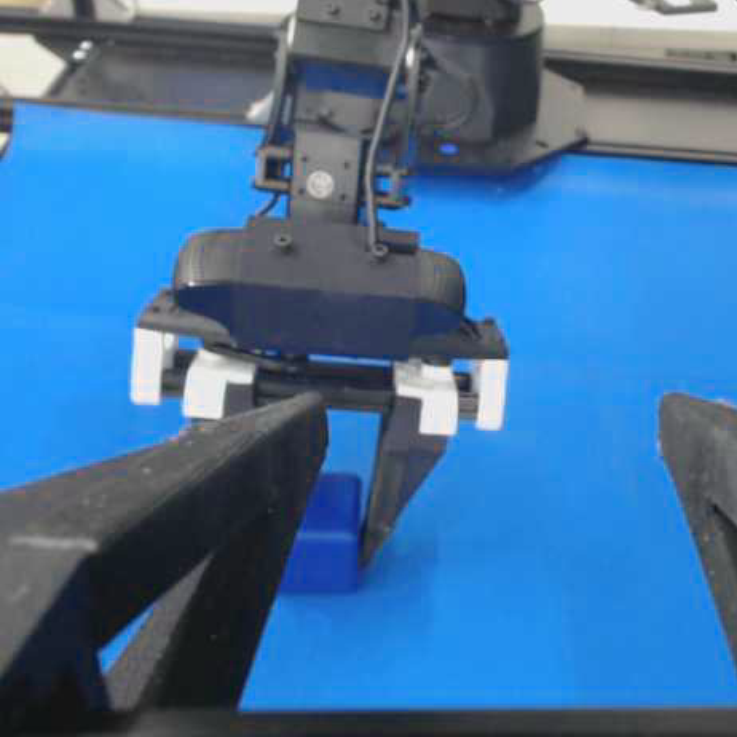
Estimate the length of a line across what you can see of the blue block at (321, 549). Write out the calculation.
Real span ≈ 5.2 cm
Edge pixels: (319, 593), (326, 473)
Span in the image = sqrt((326 - 319)^2 + (593 - 473)^2) = 120 px
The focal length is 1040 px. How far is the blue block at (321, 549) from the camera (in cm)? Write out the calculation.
Distance from the camera = focal length * real span / span in the image = 1040 * 5.2 / 120 = 45.1 cm
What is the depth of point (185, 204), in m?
0.671
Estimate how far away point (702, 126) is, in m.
0.841
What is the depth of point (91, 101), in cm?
75.0
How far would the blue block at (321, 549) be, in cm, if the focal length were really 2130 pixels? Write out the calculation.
Distance from the camera = focal length * real span / span in the image = 2130 * 5.2 / 120 = 92.3 cm
